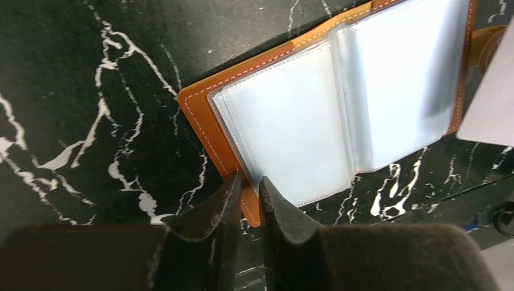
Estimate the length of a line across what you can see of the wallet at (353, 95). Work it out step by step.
Actual size ≈ 15.6 cm
Edges: (214, 163), (470, 39)
Size in the image = √((470 − 214)² + (163 − 39)²) = 284 px
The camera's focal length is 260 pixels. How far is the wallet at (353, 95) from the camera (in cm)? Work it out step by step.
Depth = focal length × actual size / size in the image = 260 × 15.6 / 284 = 14.3 cm
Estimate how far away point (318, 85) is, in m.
0.133
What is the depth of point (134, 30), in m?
0.102
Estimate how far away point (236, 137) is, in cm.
13.6
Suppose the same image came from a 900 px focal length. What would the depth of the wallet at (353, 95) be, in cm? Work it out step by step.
Depth = focal length × actual size / size in the image = 900 × 15.6 / 284 = 49.4 cm
